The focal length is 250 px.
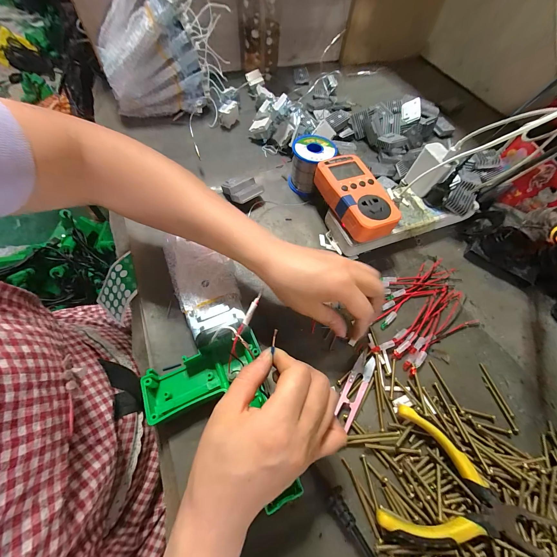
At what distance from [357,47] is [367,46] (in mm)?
26

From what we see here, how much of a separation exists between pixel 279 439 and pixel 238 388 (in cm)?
4.6

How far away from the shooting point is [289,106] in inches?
16.26

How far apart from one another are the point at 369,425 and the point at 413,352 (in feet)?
0.312

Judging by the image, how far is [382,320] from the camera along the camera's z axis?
1.022 ft

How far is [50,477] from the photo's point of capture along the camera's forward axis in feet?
0.533

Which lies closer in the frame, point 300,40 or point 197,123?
point 197,123

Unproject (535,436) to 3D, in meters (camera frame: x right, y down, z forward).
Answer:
(0.269, 0.165, 0.261)

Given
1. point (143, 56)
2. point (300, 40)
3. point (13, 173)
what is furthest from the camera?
point (300, 40)

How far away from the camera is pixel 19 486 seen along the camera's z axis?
5.55 inches

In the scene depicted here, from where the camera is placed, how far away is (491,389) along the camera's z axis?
0.922ft

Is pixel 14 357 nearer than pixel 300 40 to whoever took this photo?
Yes

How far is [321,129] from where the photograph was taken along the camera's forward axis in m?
0.388

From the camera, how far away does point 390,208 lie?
314mm

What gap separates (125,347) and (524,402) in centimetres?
48.2

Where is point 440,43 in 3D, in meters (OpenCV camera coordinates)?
(0.415, -0.601, 0.639)

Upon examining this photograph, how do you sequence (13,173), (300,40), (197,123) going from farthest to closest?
(300,40), (197,123), (13,173)

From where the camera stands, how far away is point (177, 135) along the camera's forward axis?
460 millimetres

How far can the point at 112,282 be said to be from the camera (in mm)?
336

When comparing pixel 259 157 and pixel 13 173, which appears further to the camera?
pixel 259 157

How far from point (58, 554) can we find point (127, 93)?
57.1 cm

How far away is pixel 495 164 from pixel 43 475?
636mm

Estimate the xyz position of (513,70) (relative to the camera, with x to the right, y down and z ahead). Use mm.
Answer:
(527, -468, 561)
